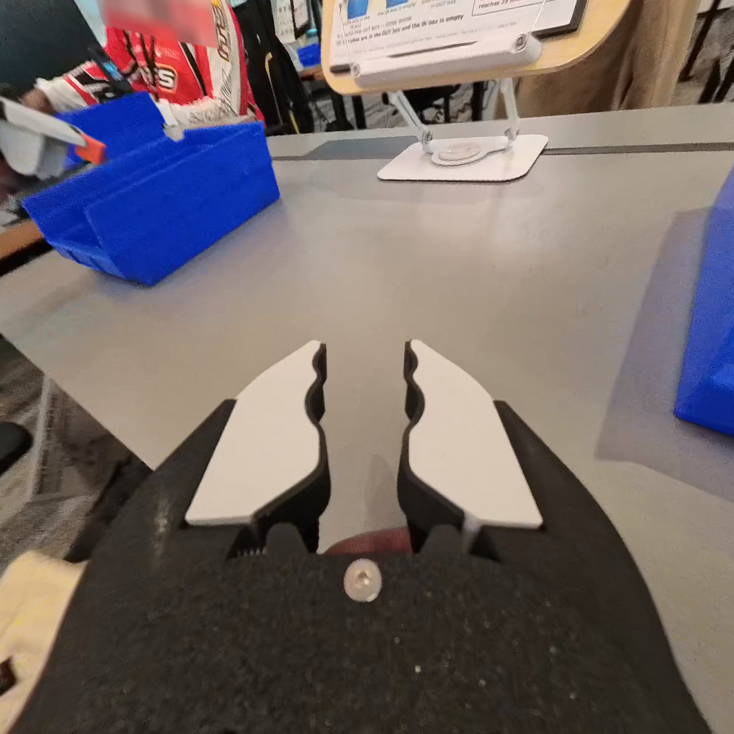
Input: Compare the depth of pixel (513, 510) and the red cube @ (92, 151). Which is farther?
Output: the red cube @ (92, 151)
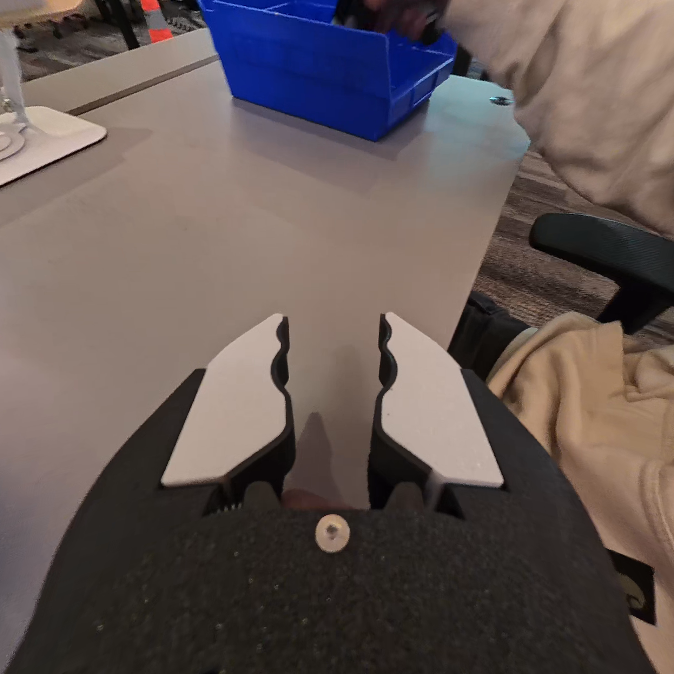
Input: Compare the depth of the blue plastic box @ (310, 69) and the grey table @ (219, 226). Which is farther?
Output: the blue plastic box
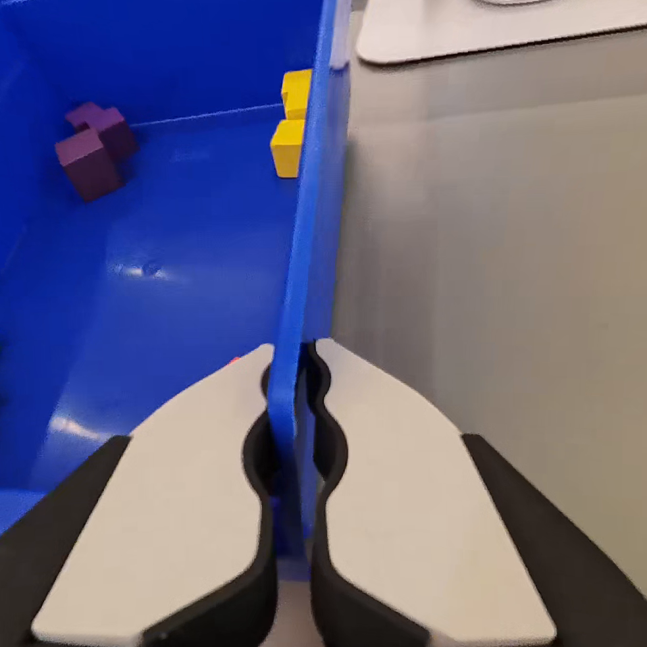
Input: Compare the depth of the purple cubes @ (97, 153) and pixel (528, 352). Which is farther?
Output: the purple cubes @ (97, 153)
